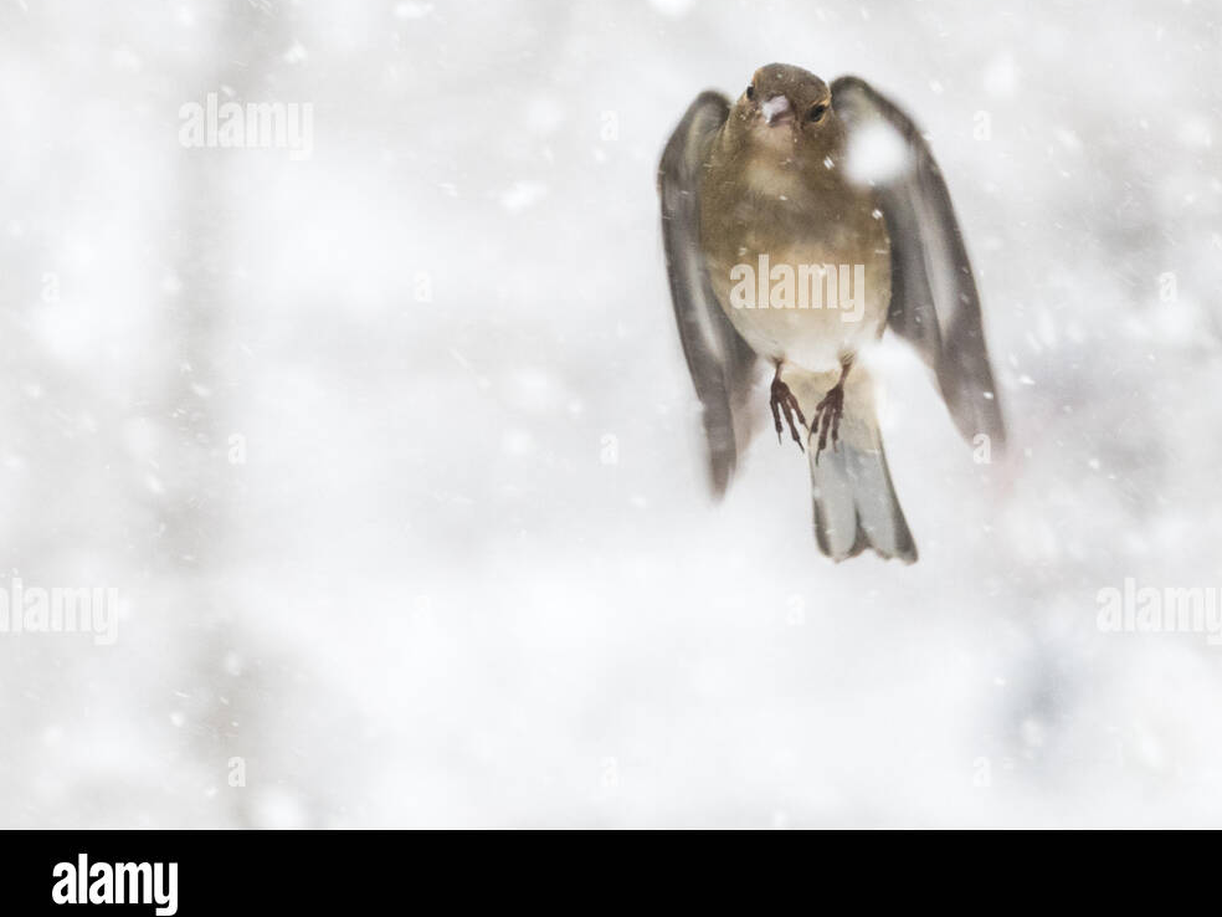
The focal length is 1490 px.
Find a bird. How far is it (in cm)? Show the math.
Position in the image: (817, 286)
Opposite edges: (764, 68), (884, 558)
Span in the image = √((884 − 764)² + (558 − 68)²) = 504 px
Real span ≈ 11.0 cm
Distance = focal length × real span / span in the image = 1490 × 11.0 / 504 = 32.5 cm
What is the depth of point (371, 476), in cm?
34.0
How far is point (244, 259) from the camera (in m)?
0.343
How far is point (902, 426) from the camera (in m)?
0.331
